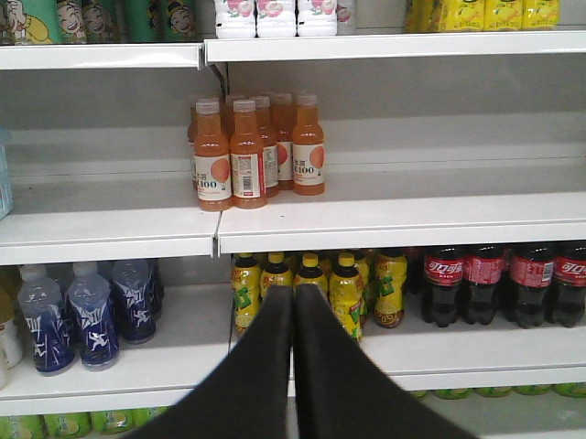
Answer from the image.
**Question:** ok so point (516,337) and point (234,250), which one is further away from the camera in this shot
Answer in JSON.
**Answer:** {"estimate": "point (516,337)"}

**Question:** What is the distance between the camera and point (24,169), in inches? Answer in JSON.
**Answer:** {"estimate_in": 40.4}

**Question:** Who's closer to the camera, point (18,149) or point (353,298)? Answer in JSON.
**Answer:** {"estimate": "point (353,298)"}

**Question:** From where this photo was taken, how far away is point (261,229), in inches? Answer in JSON.
**Answer:** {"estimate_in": 30.0}

